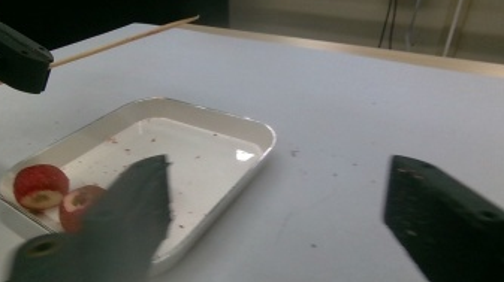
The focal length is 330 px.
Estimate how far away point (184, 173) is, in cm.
23.2
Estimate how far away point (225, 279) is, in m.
0.17
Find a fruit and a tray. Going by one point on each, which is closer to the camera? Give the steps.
Fruit: at (42, 182), depth ≈ 19.5 cm
Tray: at (216, 143), depth ≈ 26.1 cm
Compare the depths: 19.5 < 26.1
Closer: fruit
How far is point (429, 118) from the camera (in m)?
0.28
